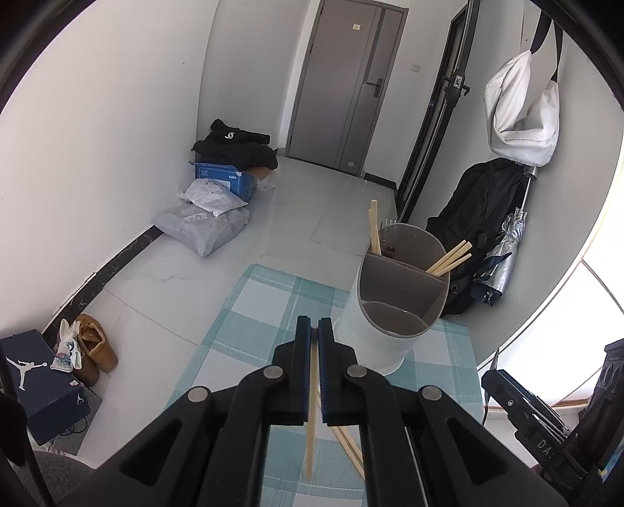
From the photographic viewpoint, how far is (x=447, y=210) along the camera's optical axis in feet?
2.054

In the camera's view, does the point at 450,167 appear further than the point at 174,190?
No

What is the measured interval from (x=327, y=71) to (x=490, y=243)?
7.656 ft

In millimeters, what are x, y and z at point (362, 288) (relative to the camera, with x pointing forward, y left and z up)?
(293, -63, -27)

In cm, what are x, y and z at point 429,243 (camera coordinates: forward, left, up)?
(27.7, -14.9, 2.9)

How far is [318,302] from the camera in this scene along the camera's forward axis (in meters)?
0.398

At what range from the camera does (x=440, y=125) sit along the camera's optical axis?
736 mm

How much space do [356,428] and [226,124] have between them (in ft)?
5.536

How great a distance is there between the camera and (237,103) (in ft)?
4.323

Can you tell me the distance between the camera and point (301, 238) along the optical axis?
4.266ft

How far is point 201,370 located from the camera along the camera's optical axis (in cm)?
25.7

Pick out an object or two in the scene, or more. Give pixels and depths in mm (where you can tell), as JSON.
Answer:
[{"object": "three-compartment utensil holder", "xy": [394, 308], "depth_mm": 256}, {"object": "tabletop", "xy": [249, 328], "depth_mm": 326}, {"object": "fork", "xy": [388, 234], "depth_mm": 281}, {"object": "single wooden chopstick", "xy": [310, 421]}]

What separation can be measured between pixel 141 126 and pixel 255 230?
0.802 m

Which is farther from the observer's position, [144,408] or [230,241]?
[230,241]

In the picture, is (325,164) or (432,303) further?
(325,164)

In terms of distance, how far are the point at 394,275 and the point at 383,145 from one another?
2.329 meters

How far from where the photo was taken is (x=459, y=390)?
299mm

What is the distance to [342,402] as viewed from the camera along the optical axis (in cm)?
6.4
